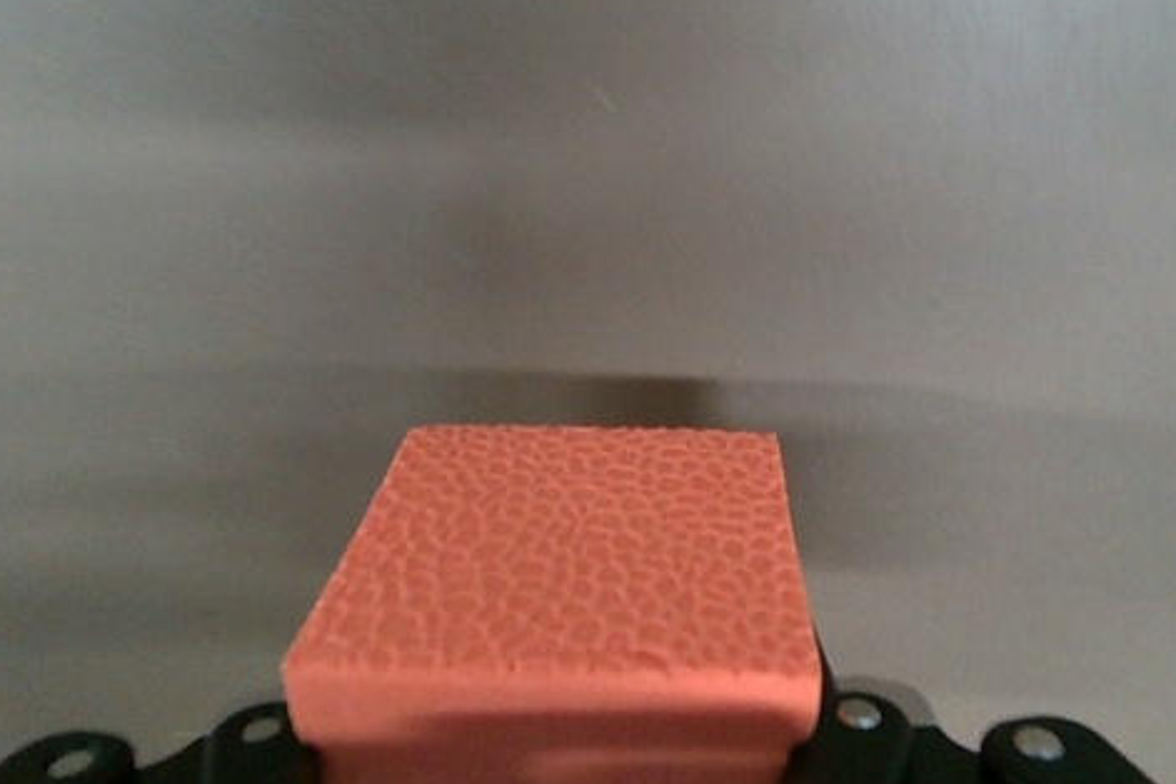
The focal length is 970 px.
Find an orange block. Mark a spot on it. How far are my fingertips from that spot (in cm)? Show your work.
Where the fingertips would meet: at (589, 627), depth ≈ 16.4 cm
Orange block: at (555, 657), depth ≈ 10.8 cm
Ahead = object depth − fingertip depth = 10.8 − 16.4 = -5.6 cm
Right of the fingertips ≈ 0.0 cm
Down from the fingertips ≈ -1.7 cm
Distance = √(ahead² + right² + down²) = √((-5.6)² + 0.0² + (-1.7)²) = 5.9 cm
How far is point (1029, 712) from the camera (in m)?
0.196
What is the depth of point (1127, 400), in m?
0.174
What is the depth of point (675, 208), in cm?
16.7
